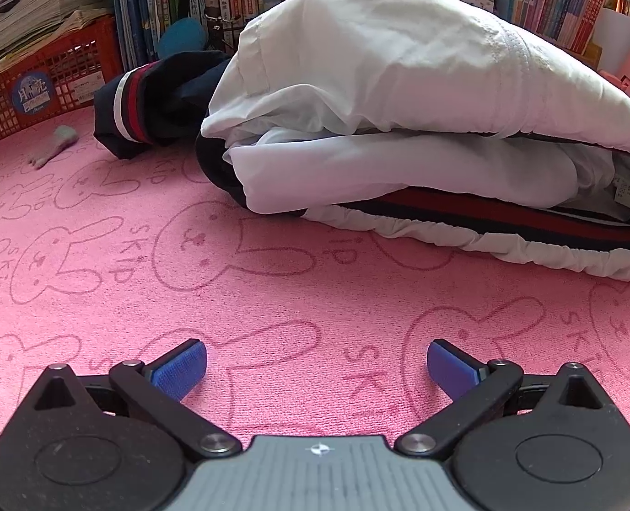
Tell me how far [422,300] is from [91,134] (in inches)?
15.91

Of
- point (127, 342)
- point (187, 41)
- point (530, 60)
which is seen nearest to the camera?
point (530, 60)

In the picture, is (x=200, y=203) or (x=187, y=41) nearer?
(x=200, y=203)

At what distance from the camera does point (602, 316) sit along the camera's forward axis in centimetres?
15.6

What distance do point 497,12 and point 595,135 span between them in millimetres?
444

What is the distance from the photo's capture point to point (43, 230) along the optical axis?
8.52 inches

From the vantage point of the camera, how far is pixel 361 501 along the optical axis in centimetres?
4.4

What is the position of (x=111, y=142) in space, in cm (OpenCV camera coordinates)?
(-18.4, -10.2, 25.7)

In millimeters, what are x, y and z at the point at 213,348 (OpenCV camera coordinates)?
(-48, 44, 154)

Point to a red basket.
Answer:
(41, 88)

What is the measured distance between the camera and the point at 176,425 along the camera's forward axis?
6.3 centimetres

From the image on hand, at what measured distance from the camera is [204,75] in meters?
0.23

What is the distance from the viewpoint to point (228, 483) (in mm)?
47

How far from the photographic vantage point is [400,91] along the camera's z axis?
0.431 feet

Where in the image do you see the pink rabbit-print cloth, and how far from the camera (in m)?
[137,258], 0.193 m

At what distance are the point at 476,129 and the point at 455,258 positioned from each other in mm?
77

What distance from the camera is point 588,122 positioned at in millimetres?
123

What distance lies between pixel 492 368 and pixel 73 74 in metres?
0.59

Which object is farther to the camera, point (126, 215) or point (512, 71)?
point (126, 215)
